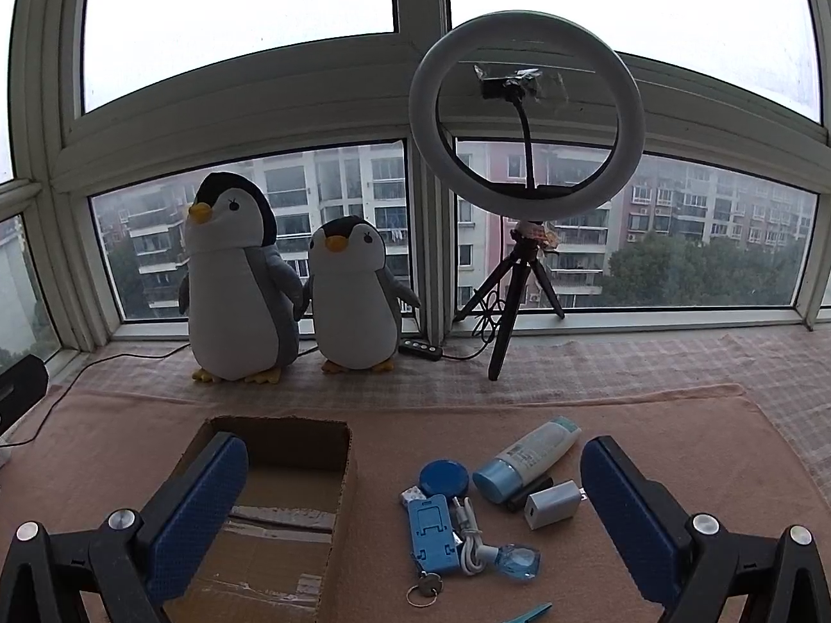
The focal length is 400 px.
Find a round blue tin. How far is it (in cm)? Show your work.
Position in the image: (444, 479)
Opposite edges: (418, 474), (469, 484)
Size in pixels = √((469 − 418)² + (484 − 474)²) = 52 px
Physical size ≈ 5.1 cm
Distance from the camera = focal length × physical size / size in pixels = 400 × 5.1 / 52 = 39.2 cm
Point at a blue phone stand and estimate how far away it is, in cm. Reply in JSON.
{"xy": [432, 536], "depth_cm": 30.9}
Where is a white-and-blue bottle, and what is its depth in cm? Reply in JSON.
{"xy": [528, 457], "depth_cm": 36.7}
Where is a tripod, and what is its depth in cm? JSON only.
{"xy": [525, 132], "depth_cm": 39.9}
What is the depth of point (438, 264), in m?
0.563
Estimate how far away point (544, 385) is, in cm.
51.6
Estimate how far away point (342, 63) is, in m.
0.430
